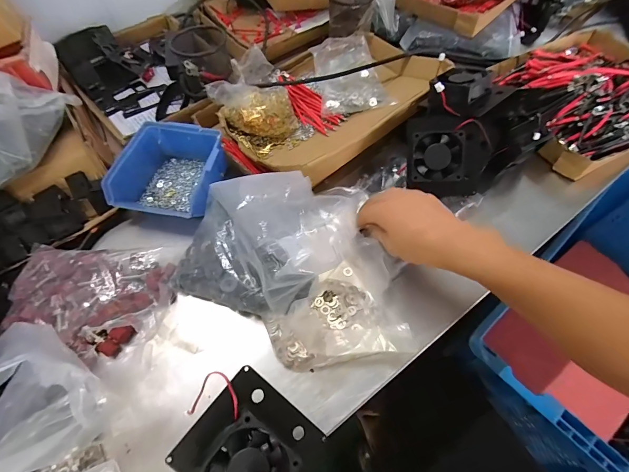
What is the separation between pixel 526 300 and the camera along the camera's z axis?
0.980 ft

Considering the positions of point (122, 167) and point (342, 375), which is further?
point (122, 167)

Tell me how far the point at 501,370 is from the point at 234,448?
1.437ft

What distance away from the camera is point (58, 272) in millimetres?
382

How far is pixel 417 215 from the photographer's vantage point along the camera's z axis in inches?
13.06

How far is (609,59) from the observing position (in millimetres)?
602

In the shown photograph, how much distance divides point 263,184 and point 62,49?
53.2cm

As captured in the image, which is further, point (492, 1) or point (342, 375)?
point (492, 1)

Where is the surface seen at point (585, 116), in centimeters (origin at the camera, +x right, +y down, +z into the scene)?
(38.9, -17.2, 46.3)

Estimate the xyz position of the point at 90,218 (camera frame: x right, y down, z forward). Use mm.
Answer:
(-314, -24, 451)

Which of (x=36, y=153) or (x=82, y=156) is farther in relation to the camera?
(x=82, y=156)

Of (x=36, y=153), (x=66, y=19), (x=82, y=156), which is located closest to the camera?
(x=36, y=153)

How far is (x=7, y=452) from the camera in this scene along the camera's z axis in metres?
0.24

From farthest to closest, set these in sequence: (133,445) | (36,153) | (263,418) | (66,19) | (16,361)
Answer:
1. (66,19)
2. (36,153)
3. (133,445)
4. (263,418)
5. (16,361)

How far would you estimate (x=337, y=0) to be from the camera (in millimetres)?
595

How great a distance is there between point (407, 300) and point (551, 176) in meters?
0.30

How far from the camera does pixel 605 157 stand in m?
0.45

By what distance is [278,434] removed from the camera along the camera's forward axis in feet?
0.89

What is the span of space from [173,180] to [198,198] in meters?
0.10

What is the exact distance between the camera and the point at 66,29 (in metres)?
0.60

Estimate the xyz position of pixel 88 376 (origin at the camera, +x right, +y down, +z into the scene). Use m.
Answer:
(-0.184, 0.114, 0.262)

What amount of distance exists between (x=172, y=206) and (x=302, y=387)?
0.30 meters

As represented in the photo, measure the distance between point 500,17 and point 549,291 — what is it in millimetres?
618
